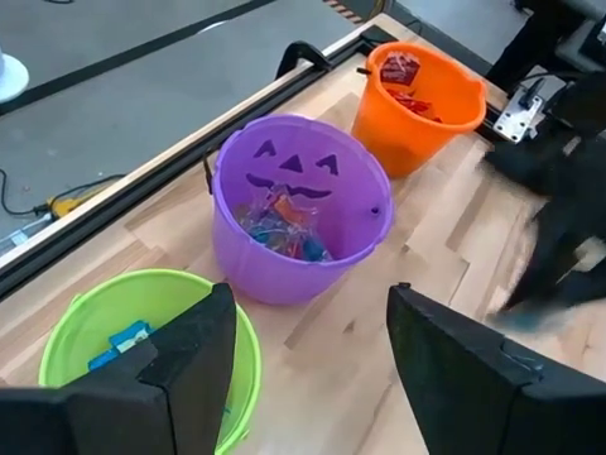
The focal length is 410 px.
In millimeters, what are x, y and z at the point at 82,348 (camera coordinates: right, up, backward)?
(-172, -94, -306)

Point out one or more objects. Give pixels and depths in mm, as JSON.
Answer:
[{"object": "green bucket", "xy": [96, 319], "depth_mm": 308}]

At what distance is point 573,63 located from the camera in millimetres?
918

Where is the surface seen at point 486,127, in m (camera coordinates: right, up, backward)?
(0.324, 0.178, -0.746)

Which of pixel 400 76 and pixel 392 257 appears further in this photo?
pixel 400 76

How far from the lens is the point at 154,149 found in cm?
157.3

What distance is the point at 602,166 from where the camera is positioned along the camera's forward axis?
25.0 centimetres

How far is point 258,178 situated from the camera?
0.478 meters

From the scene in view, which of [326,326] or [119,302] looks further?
[326,326]

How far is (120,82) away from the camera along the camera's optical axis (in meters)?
1.720

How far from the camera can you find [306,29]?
7.718ft

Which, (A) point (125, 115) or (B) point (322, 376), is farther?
(A) point (125, 115)

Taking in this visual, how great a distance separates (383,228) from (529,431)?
0.327 metres

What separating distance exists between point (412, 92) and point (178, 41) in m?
1.722

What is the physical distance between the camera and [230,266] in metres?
0.403

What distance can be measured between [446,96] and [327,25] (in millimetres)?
2095

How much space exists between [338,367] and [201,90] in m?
1.675

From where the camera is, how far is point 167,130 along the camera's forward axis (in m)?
1.646
